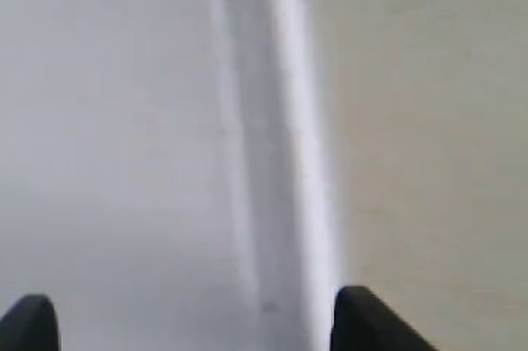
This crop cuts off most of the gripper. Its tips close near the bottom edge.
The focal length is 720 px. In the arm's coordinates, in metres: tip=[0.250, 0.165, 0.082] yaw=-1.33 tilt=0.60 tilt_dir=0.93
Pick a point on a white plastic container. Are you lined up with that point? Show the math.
White plastic container: pixel (61, 79)
Going straight down, the gripper lands at: (311, 292)
Error right in the image ≈ -0.086 m
Error up in the image ≈ 0.066 m
Image right, in the arm's axes = (cos(yaw), sin(yaw)) = (cos(-1.33), sin(-1.33)) = (0.238, -0.971)
Image up, in the arm's axes = (-sin(yaw), cos(yaw)) = (0.971, 0.238)
Move = error right · image right + error up · image up = -0.086 · (0.238, -0.971) + 0.066 · (0.971, 0.238) = (0.044, 0.099) m
Target = tip + move = (0.250, 0.165) + (0.044, 0.099) = (0.294, 0.264) m
Distance to move = √(0.044² + 0.099²) = 0.108 m
Lined up (within 0.02 m)? 0.108 ≥ 0.02, so no
